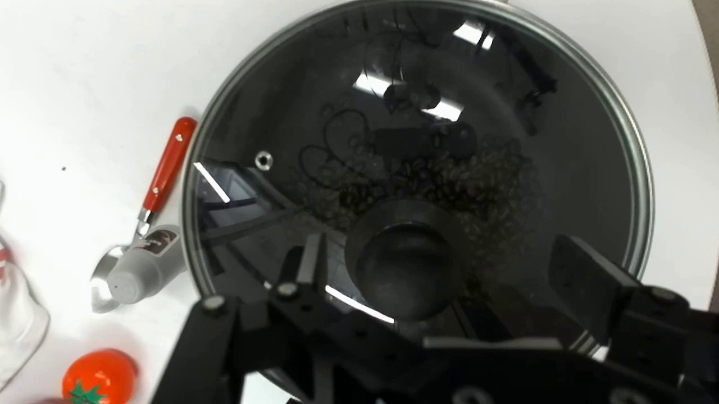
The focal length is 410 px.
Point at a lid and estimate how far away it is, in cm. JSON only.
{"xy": [418, 132], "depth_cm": 30.0}
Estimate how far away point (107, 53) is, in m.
0.319
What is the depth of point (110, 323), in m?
0.395
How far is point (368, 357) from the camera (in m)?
0.085
